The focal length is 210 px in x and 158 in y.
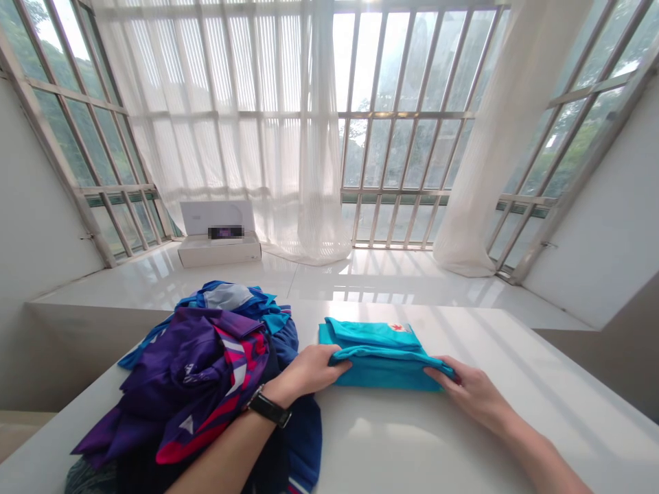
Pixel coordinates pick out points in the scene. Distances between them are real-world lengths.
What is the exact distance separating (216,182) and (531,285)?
4.940 feet

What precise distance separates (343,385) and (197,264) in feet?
2.971

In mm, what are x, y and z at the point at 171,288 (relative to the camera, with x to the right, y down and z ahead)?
(-1112, 384, 1424)

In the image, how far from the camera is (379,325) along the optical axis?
1.632 ft

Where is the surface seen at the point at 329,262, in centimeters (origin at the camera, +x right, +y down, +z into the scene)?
(-0.4, 10.1, 105.6)

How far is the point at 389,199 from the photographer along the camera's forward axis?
45.08 inches

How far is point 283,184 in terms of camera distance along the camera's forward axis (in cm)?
101.9

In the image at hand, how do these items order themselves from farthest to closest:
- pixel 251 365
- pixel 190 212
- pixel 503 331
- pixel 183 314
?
pixel 190 212
pixel 503 331
pixel 183 314
pixel 251 365

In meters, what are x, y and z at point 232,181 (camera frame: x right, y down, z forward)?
(-0.500, -0.449, 1.060)

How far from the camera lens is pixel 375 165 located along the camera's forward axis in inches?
43.70

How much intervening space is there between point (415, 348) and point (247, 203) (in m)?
1.052

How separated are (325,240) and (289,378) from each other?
0.872m

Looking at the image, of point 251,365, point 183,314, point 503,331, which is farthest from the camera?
point 503,331

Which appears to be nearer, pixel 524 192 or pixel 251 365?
pixel 251 365

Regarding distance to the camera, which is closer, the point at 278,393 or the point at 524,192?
the point at 278,393

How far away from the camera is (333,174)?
0.993m

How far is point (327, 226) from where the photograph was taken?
3.642 feet

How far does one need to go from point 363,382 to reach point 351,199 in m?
1.017

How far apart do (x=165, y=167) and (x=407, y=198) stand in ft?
4.092

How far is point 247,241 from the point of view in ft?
3.567

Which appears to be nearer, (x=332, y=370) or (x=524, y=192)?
(x=332, y=370)

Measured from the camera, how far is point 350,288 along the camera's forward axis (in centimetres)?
147.3

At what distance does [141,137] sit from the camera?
890 mm
